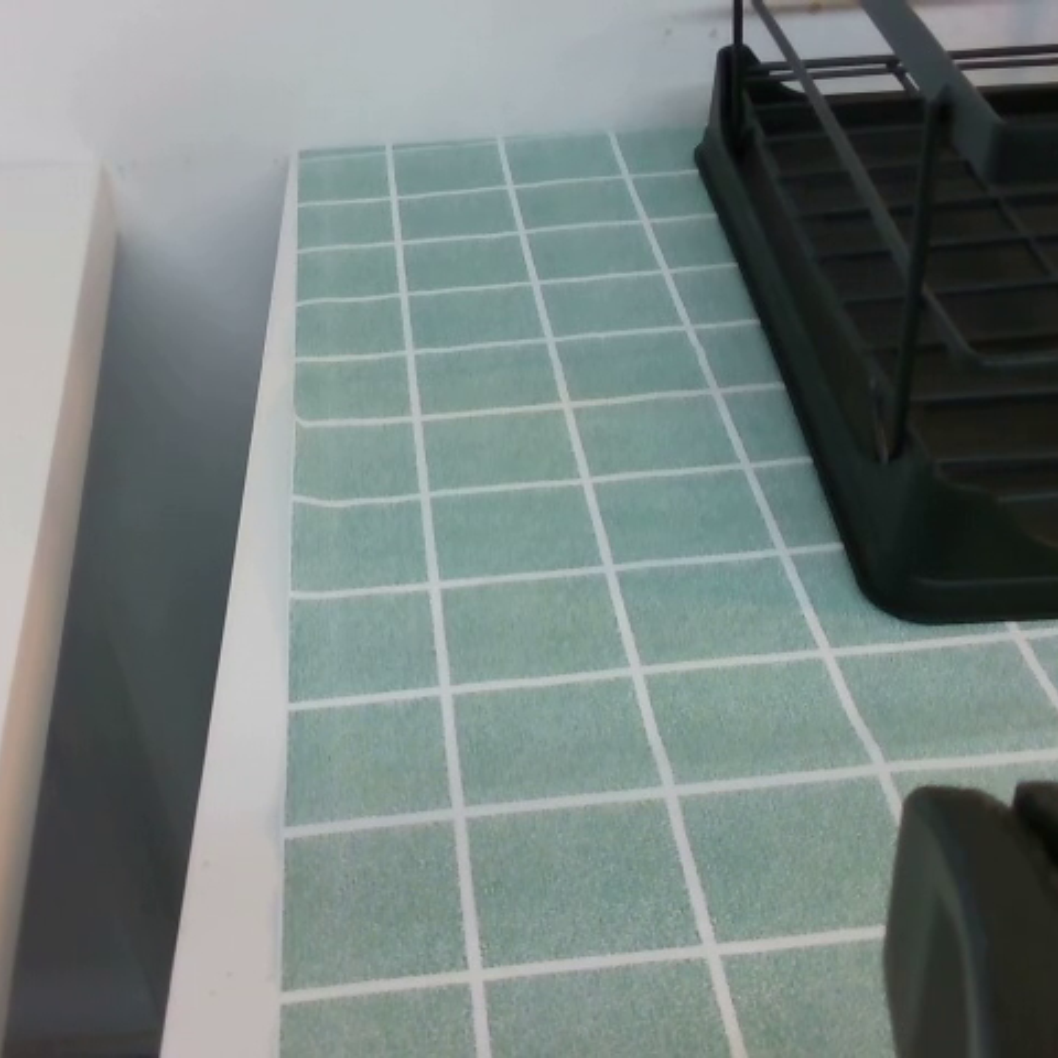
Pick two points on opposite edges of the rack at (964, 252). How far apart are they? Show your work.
Actual span ≈ 13.6 cm
Edges: (942, 49), (942, 620)
Apparent span = 620 - 49 = 571 px
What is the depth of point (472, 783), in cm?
30.7
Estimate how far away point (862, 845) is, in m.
0.290
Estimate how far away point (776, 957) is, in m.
0.271
